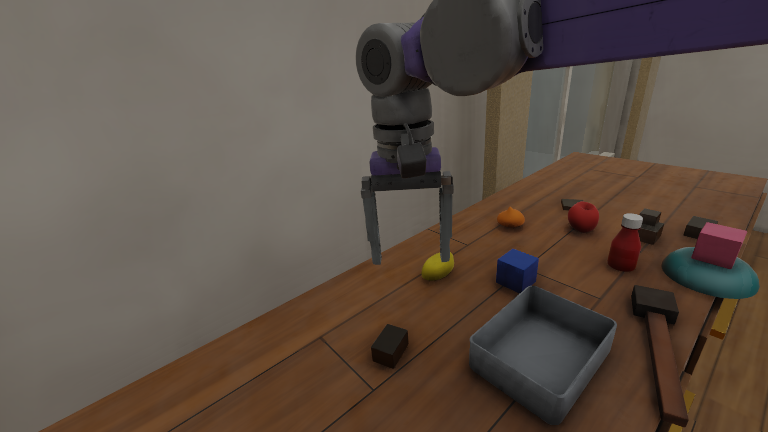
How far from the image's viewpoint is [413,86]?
360 mm

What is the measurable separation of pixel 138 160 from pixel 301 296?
412 millimetres

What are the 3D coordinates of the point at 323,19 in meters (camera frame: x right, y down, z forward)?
(-0.145, -0.471, 0.829)

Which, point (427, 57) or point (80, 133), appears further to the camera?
point (80, 133)

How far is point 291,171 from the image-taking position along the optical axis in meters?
0.88

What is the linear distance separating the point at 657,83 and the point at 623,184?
70.55 inches

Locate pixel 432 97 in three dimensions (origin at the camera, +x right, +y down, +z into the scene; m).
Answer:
(0.160, -0.391, 1.143)

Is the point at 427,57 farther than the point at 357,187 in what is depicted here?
No

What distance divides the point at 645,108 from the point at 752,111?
53.0 centimetres

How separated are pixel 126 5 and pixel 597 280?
37.10 inches

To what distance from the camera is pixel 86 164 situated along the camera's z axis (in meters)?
0.62

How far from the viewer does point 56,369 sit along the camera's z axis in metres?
0.67

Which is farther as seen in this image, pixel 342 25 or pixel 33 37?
pixel 342 25

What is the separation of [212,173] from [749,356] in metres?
1.95

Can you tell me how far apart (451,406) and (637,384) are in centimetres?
22.8

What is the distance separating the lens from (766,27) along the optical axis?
19.6 cm

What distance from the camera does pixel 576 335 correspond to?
0.49 meters

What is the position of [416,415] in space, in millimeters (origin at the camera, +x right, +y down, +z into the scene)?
(38, 234, 407)

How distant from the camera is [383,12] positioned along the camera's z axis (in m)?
0.93

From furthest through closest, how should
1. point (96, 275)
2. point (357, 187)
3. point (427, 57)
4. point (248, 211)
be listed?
point (357, 187) > point (248, 211) > point (96, 275) > point (427, 57)

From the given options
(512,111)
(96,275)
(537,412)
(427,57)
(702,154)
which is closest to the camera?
(427,57)

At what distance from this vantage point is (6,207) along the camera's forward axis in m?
0.57

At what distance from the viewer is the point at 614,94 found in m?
2.21
